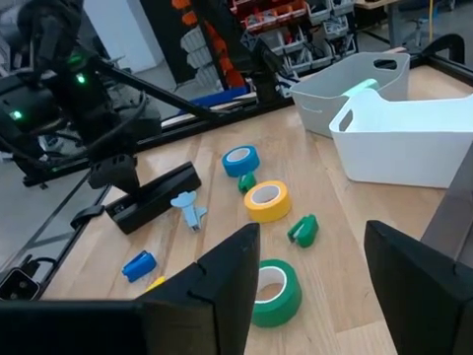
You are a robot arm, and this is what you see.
How much reach is still needed along the approach axis to get level with the small blue-grey staple remover @ [189, 209] in m? No need to be exact.
roughly 0.30 metres
The small blue-grey staple remover @ [189, 209] sideways from the fingers: how far in m? No need to be exact.
0.14 metres left
